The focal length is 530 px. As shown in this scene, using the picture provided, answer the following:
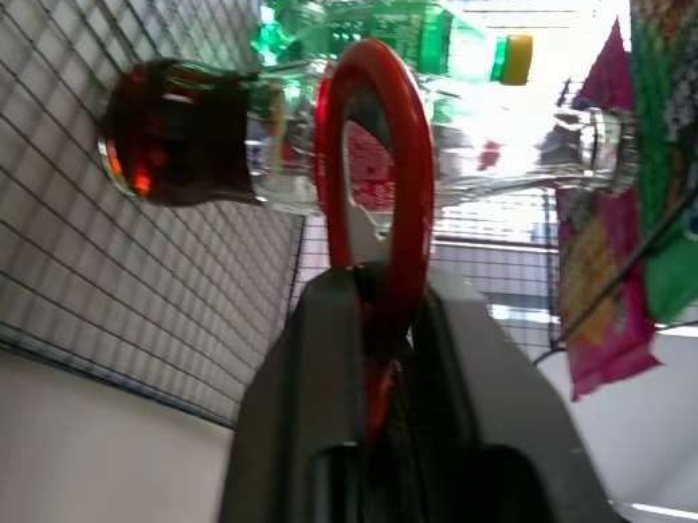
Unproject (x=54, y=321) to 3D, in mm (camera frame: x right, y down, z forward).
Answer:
(-94, 19, 165)

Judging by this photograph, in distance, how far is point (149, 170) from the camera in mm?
177

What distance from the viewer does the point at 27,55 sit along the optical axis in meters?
0.144

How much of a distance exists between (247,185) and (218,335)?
138mm

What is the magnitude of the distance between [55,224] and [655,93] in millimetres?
250

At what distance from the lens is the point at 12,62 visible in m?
0.139

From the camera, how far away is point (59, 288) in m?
0.167

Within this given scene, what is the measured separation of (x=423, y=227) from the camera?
0.240ft

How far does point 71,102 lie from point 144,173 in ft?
0.102

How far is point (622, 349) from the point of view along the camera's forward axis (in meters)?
0.262

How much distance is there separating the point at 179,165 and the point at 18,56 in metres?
0.055

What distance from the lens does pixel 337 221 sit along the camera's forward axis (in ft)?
0.382

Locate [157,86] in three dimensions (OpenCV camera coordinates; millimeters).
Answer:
(-64, -58, 172)

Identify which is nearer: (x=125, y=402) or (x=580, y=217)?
(x=125, y=402)

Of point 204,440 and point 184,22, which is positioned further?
point 204,440

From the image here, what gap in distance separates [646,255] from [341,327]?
0.207m

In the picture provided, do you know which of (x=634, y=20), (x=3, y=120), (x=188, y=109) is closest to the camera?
(x=3, y=120)

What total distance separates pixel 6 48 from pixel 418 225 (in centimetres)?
13.1

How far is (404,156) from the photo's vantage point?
73 mm

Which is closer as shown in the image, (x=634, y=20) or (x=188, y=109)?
(x=188, y=109)

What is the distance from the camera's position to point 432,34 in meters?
0.274

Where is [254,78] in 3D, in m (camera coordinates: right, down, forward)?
(-0.031, -0.060, 0.171)

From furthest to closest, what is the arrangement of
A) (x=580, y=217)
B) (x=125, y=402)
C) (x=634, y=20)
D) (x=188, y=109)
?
(x=580, y=217) → (x=634, y=20) → (x=125, y=402) → (x=188, y=109)
